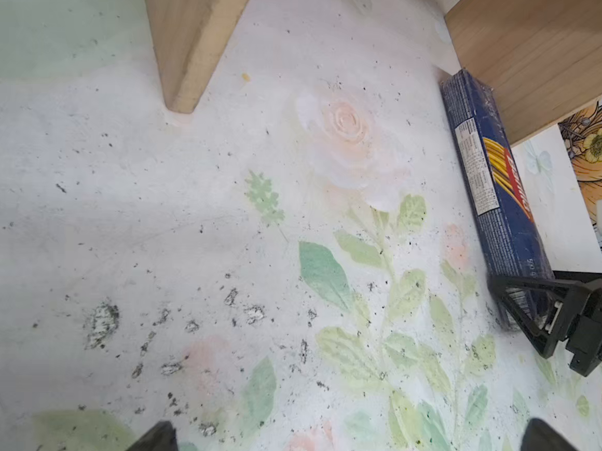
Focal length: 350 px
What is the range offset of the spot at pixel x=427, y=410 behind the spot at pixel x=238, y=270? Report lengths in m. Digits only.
0.034
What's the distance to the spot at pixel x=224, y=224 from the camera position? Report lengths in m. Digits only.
0.209
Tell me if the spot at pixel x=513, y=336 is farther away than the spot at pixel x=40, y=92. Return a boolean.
true
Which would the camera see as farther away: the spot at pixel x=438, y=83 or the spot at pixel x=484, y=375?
spot at pixel x=438, y=83
